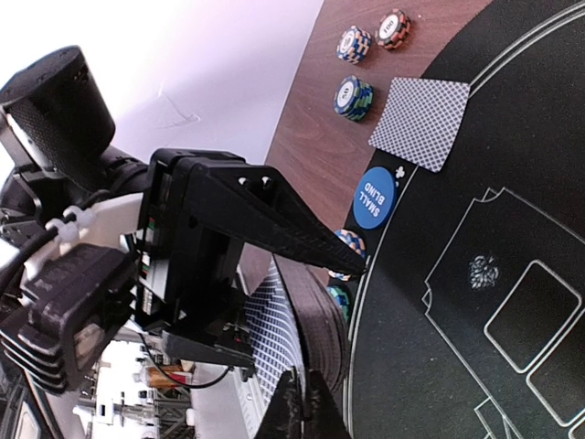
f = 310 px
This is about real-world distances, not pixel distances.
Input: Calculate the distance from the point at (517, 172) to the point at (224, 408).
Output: Approx. 569 millimetres
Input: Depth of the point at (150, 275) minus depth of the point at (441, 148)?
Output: Approx. -43 millimetres
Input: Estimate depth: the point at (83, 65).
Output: Approx. 125 millimetres
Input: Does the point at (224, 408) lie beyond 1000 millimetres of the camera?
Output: No
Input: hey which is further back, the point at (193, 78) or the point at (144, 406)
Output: The point at (144, 406)
